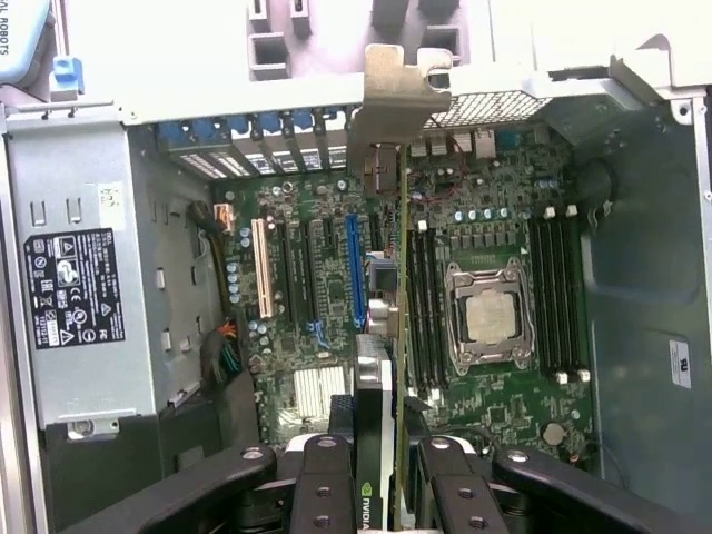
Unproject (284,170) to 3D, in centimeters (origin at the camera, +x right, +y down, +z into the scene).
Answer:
(-6.1, -8.7, 37.8)

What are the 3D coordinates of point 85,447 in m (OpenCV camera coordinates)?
(-0.152, 0.099, 0.244)

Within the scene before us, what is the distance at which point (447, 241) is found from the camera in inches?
15.54

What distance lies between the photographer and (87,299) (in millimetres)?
244

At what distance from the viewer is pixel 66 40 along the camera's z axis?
16.07 inches

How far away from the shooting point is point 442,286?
0.39m

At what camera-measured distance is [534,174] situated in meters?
0.40

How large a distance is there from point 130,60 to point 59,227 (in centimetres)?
24.5

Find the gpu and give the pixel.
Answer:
(397,106)

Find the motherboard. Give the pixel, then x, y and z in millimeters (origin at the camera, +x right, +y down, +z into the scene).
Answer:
(501, 391), at (133, 109, 399)

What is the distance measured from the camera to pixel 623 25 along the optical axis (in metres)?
0.42

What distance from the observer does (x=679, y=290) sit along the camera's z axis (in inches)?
10.94

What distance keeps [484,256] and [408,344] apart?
10.4 centimetres

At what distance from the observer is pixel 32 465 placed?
24.3cm

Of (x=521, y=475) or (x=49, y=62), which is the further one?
(x=49, y=62)

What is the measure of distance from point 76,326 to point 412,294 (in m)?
0.26

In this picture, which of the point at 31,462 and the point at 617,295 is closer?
the point at 31,462

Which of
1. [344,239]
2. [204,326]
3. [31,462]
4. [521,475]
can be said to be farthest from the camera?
[344,239]

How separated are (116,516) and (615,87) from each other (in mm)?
313
